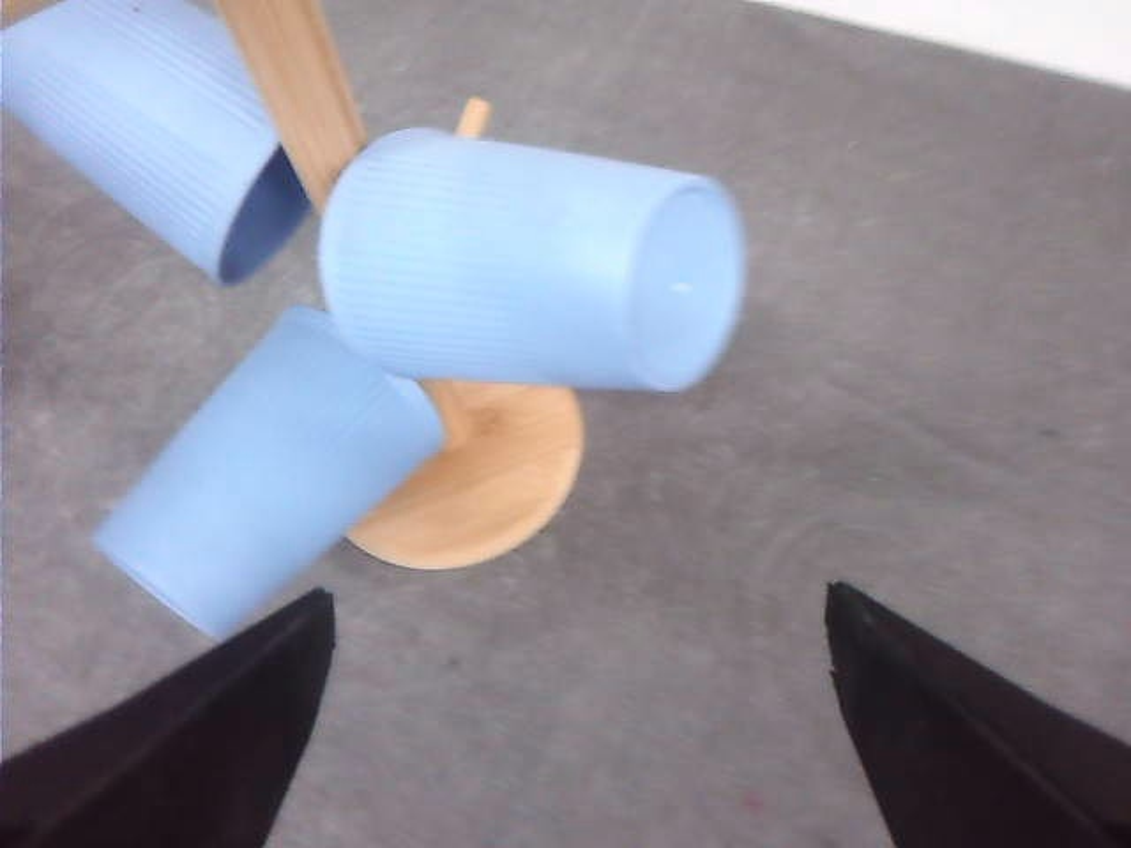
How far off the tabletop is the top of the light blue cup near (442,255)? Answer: 260 mm
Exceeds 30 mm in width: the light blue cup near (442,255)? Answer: yes
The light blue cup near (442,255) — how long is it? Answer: 123 mm
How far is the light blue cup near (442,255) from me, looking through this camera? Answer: 219 mm
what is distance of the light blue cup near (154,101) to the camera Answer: 242 mm
